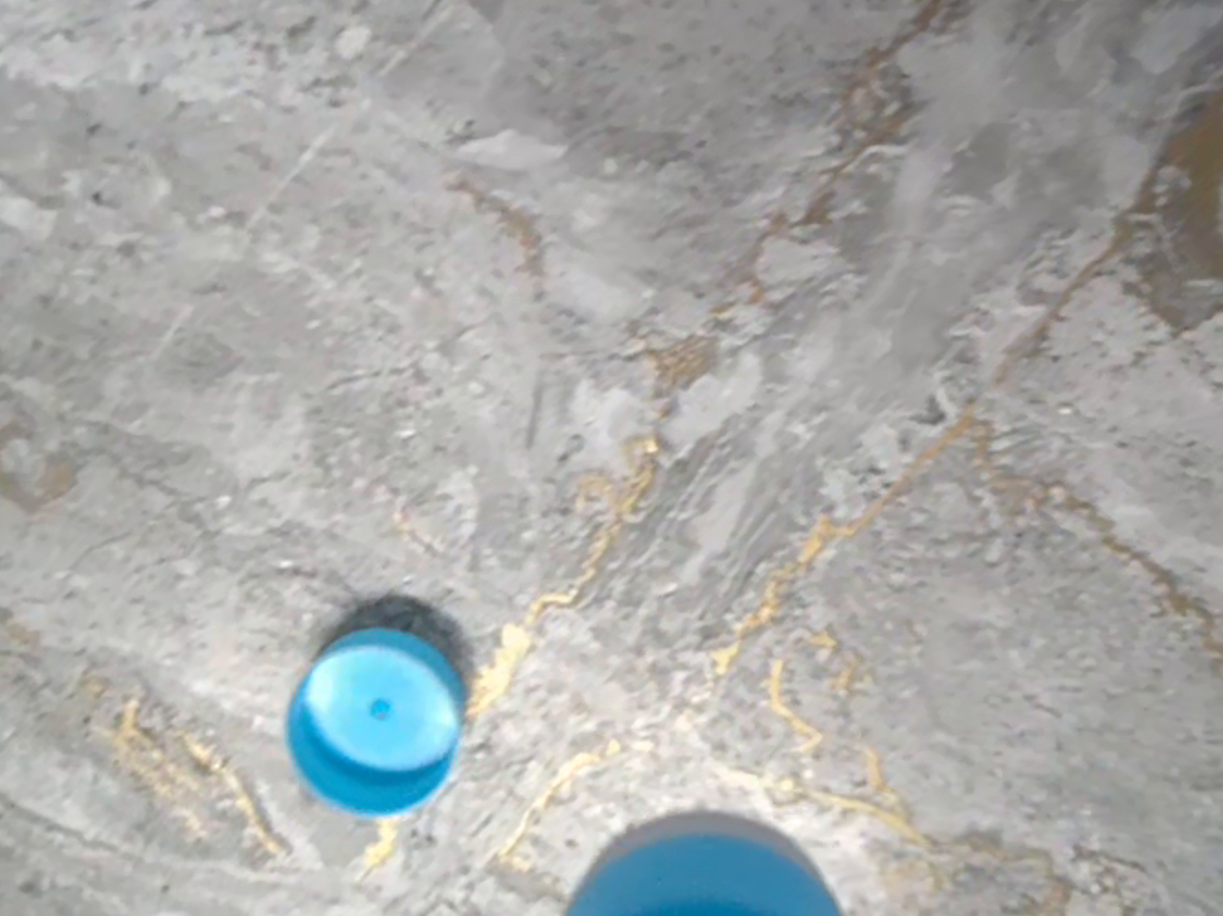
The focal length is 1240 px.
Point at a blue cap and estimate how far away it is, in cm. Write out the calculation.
Location: (375, 718)
Edges: (347, 810), (406, 634)
Size in pixels = sqrt((406 - 347)**2 + (810 - 634)**2) = 186 px
Real size ~ 2.7 cm
Distance from the camera = focal length * real size / size in pixels = 1240 * 2.7 / 186 = 18.0 cm
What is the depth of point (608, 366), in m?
0.184
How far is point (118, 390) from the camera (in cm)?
18.3
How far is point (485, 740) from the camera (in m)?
0.196
